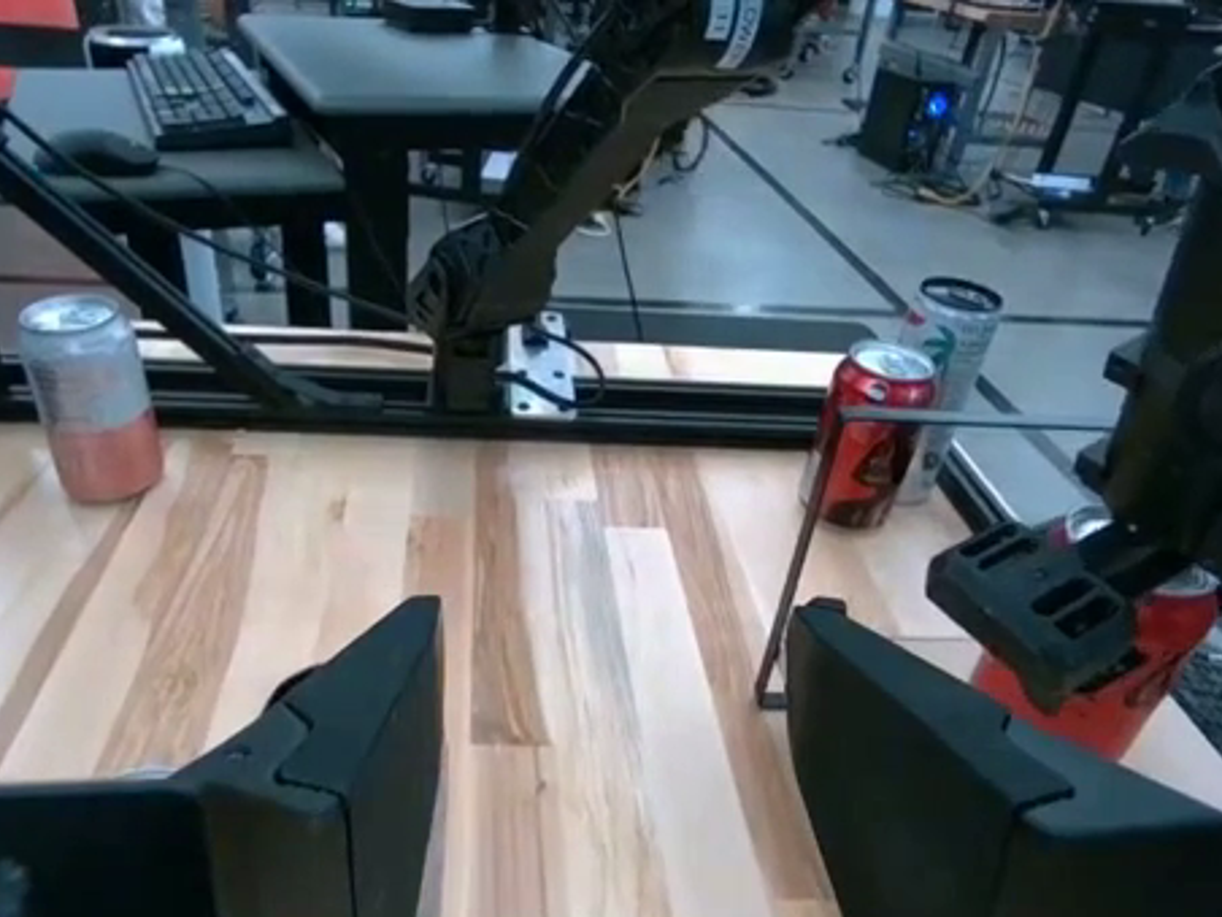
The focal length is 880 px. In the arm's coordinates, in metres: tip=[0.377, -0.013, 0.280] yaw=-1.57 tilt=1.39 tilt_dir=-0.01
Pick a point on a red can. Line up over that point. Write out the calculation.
Red can: pixel (1104, 715)
Going straight down, the gripper lands: below the image
Gap right in the image ≈ 0.237 m
Gap up in the image ≈ 0.181 m
Image right, in the arm's axes = (cos(yaw), sin(yaw)) = (cos(-1.57), sin(-1.57)) = (0.001, -1.000)
Image up, in the arm's axes = (-sin(yaw), cos(yaw)) = (1.000, 0.001)
Move = gap right · image right + gap up · image up = 0.237 · (0.001, -1.000) + 0.181 · (1.000, 0.001) = (0.181, -0.237) m
Goal = tip + move = (0.377, -0.013) + (0.181, -0.237) = (0.558, -0.250) m
Distance to move = √(0.181² + (-0.237)²) = 0.298 m
Already lined up (within 0.02 m)? 0.298 ≥ 0.02, so no
